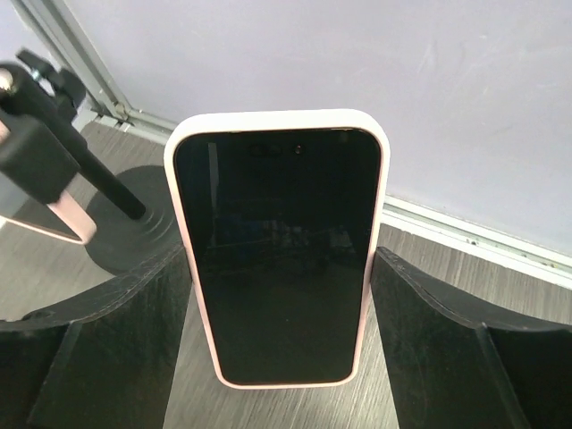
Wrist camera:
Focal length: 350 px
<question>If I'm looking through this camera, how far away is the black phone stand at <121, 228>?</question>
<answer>31.2 centimeters</answer>
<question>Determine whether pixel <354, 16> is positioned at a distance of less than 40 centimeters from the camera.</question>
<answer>yes</answer>
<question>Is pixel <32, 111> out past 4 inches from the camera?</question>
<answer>yes</answer>
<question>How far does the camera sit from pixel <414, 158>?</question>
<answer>31.6 centimeters</answer>
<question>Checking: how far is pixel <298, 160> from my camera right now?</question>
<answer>11.6 centimeters</answer>
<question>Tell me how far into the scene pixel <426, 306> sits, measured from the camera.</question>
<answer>8.7 centimeters</answer>
